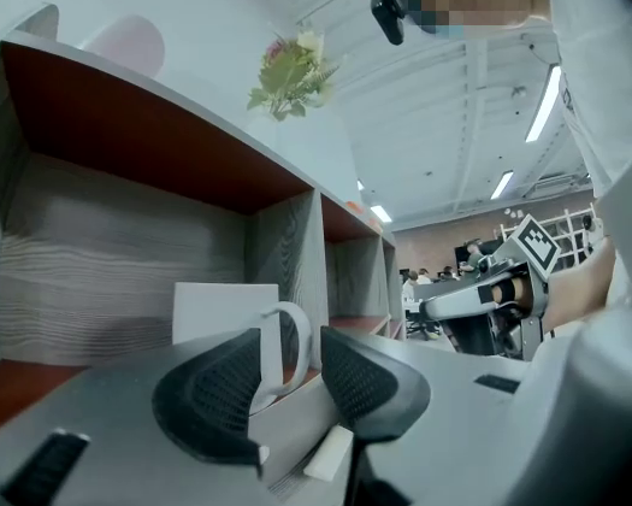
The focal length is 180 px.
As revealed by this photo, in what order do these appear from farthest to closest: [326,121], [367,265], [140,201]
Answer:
[326,121] > [367,265] > [140,201]

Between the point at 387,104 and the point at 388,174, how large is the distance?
1.543 meters

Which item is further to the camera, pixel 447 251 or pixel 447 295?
pixel 447 251

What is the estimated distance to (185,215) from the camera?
0.188m

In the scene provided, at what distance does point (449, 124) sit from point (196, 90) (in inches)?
113.42

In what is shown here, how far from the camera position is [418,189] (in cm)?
359.8

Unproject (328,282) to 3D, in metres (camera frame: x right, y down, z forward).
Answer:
(0.032, 0.077, 0.472)

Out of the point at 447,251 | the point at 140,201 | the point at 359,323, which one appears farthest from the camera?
the point at 447,251

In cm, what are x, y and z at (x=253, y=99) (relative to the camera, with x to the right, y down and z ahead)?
(-9.8, -25.1, 22.6)

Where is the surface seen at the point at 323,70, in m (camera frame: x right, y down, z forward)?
(0.022, -0.318, 0.230)

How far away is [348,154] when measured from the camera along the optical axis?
86.9cm

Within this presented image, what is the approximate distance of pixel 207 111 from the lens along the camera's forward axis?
9.1 centimetres

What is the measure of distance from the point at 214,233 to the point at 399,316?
672 millimetres

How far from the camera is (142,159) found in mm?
107

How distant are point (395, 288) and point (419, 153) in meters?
2.791

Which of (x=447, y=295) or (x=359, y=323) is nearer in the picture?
(x=447, y=295)

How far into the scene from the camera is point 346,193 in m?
0.709

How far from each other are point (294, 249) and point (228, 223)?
0.113 metres

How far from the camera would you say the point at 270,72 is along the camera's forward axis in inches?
7.26

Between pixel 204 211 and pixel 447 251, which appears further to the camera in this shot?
pixel 447 251

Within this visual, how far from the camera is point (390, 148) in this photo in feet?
7.823

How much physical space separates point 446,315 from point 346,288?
336 millimetres

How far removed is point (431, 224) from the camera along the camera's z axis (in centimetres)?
497.4
